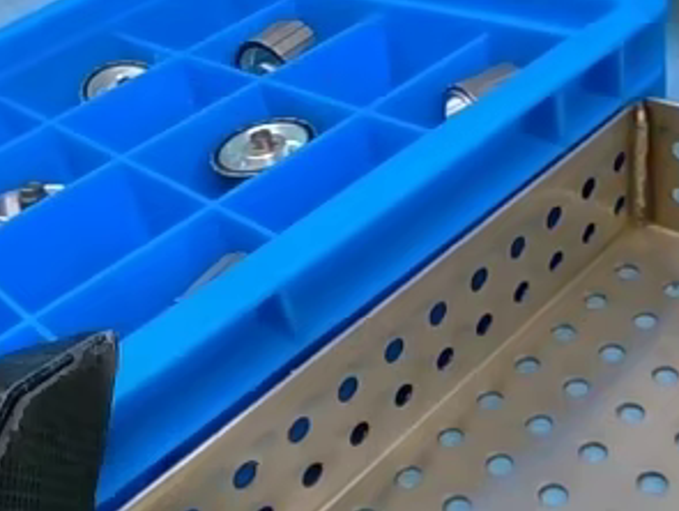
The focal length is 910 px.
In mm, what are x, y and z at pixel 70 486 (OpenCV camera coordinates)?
(-26, 22, 85)

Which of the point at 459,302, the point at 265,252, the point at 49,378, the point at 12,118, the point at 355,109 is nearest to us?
the point at 49,378

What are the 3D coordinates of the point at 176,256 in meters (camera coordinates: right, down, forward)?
(-0.042, 0.001, 0.233)

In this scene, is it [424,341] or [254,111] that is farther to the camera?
[254,111]

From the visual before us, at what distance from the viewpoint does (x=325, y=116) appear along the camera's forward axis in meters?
0.281

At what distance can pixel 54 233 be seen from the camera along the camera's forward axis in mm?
260

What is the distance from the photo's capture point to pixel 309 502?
0.640ft

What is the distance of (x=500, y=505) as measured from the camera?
0.192 metres

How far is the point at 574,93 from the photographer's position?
22.7 centimetres

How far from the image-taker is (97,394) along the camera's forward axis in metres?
0.095

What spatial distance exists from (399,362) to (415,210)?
3.4 cm

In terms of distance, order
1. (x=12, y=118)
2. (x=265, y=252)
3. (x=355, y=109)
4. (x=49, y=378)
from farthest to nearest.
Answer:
(x=12, y=118) > (x=355, y=109) > (x=265, y=252) > (x=49, y=378)

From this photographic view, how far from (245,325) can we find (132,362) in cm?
2.3

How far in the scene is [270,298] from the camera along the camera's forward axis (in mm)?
175

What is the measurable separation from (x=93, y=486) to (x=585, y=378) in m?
0.149

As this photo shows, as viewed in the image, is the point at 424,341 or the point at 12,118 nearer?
the point at 424,341

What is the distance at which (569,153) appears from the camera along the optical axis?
8.75 inches

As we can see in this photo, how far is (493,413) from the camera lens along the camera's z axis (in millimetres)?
212

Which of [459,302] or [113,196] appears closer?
[459,302]

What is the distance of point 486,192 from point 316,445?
0.230 ft

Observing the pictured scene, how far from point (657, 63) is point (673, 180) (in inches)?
1.23

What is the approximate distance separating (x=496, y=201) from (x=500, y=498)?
67 millimetres

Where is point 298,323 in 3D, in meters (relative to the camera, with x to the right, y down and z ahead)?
(-0.009, 0.014, 0.183)
